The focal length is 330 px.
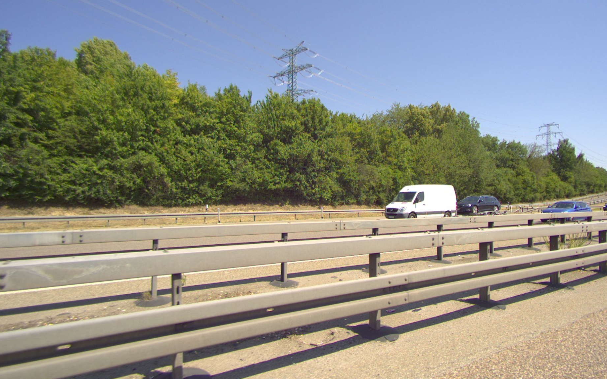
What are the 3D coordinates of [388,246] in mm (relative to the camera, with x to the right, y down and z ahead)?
(920, 591, 3502)

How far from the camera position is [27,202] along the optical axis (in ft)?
71.5

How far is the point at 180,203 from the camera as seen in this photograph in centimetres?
2726

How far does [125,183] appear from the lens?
24.4m

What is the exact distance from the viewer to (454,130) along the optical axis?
55239 millimetres

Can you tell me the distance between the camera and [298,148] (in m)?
32.4

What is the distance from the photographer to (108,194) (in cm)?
2394

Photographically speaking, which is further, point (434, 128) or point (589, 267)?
point (434, 128)

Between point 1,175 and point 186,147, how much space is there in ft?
38.1

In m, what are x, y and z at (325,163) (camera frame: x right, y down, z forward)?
(2.61, -2.96, 38.75)

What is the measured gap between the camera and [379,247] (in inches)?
136

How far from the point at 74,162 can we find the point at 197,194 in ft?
29.1

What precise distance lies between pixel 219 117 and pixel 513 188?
6452 centimetres

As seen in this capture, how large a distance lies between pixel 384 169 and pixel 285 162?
1664 cm

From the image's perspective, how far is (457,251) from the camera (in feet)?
27.9

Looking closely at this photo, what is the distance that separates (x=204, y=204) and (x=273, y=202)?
32.1ft

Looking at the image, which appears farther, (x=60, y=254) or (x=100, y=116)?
(x=100, y=116)

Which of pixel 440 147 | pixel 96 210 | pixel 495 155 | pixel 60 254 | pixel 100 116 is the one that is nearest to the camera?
pixel 60 254

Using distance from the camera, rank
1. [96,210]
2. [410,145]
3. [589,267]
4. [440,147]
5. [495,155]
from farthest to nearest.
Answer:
[495,155] > [410,145] > [440,147] > [96,210] > [589,267]

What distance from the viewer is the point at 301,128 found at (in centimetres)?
3539

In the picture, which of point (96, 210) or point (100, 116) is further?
point (100, 116)

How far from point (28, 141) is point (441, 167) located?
47.3m

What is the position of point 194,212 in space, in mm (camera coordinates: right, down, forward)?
(-7712, 1590, 23227)
